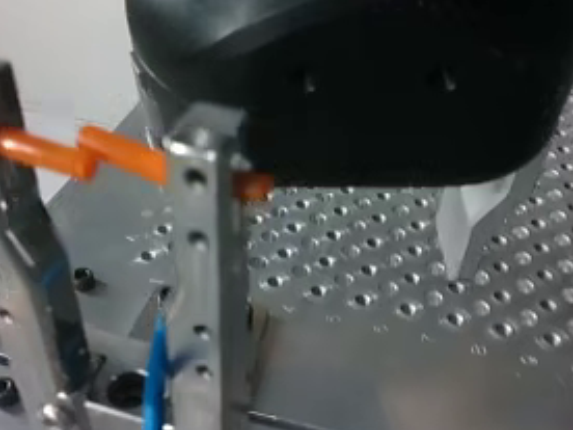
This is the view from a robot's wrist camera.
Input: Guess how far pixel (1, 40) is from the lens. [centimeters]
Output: 157.3cm
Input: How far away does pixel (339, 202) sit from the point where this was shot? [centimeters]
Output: 33.1cm
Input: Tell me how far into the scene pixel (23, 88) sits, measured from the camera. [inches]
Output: 64.8in
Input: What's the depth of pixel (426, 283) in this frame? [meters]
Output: 0.287m
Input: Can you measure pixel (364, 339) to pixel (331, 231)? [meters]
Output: 0.069m
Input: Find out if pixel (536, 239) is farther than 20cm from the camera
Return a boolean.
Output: true
